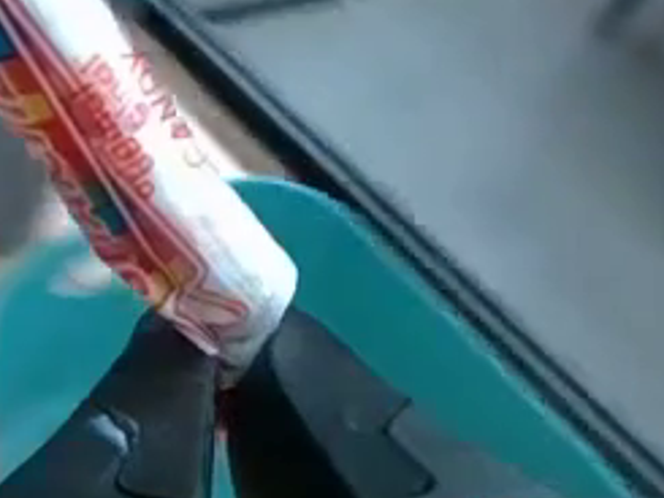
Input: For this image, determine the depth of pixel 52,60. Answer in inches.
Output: 3.1 inches.
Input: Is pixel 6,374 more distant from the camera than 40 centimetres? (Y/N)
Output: N.
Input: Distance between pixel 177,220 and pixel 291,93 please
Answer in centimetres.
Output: 193.7 centimetres.
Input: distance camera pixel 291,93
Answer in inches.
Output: 78.3 inches.
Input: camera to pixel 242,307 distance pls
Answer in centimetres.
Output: 9.0 centimetres.
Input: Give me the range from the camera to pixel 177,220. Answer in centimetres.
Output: 8.6 centimetres.
